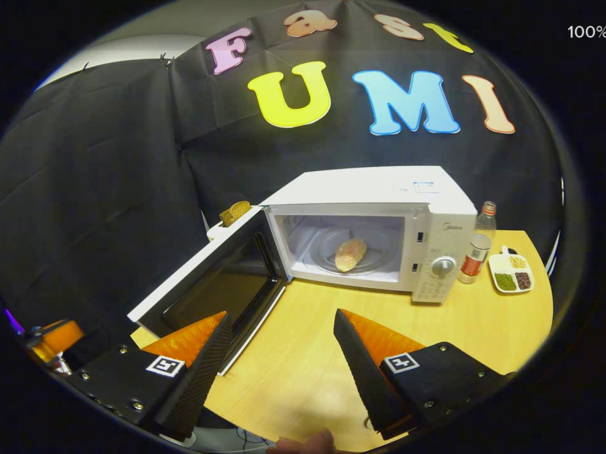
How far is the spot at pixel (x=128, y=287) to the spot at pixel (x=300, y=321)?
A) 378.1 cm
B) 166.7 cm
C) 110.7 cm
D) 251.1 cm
C)
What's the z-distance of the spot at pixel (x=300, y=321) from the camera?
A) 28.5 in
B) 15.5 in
B)
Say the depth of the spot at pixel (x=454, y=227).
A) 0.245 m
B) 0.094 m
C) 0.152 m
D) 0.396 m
A)
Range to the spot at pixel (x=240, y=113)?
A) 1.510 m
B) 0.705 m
B)
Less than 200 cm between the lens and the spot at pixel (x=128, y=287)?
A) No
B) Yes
B)
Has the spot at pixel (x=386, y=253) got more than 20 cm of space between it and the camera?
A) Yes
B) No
A)
